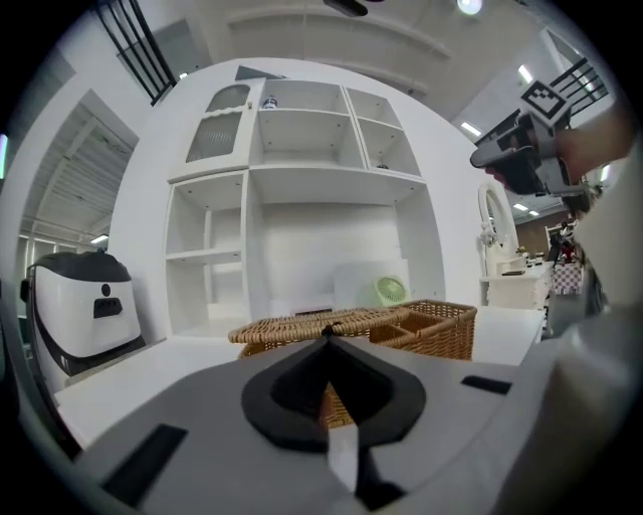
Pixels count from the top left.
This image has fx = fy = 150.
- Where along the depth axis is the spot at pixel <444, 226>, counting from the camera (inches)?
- 31.0 inches
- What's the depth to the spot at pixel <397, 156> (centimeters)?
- 64.8 centimeters
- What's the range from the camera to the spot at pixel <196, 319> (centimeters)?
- 44.2 centimeters
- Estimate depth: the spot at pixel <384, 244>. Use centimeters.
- 74.7 centimeters
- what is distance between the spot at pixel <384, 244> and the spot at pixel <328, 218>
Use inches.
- 12.5 inches
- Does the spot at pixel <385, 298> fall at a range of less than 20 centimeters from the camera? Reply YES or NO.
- NO
